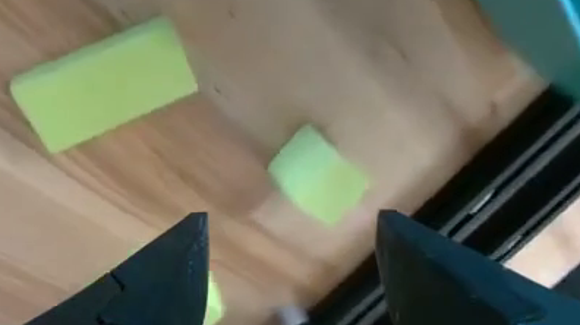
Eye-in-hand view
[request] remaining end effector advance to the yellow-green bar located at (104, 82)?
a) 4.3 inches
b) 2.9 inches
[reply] b
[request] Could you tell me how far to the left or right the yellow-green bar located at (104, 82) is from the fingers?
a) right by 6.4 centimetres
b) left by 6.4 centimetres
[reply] b
